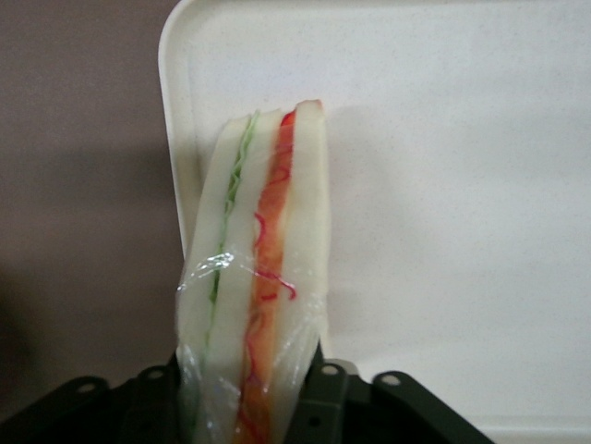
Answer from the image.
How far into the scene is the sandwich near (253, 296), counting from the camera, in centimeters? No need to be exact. Somewhere near 13 cm.
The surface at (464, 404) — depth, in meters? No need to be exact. Roughly 0.23 m from the viewpoint.
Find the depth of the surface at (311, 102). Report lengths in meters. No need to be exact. I'd say 0.18 m.
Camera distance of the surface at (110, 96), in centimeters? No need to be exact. Approximately 19 cm.
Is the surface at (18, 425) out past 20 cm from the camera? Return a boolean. False
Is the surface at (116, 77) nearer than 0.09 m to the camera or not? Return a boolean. False
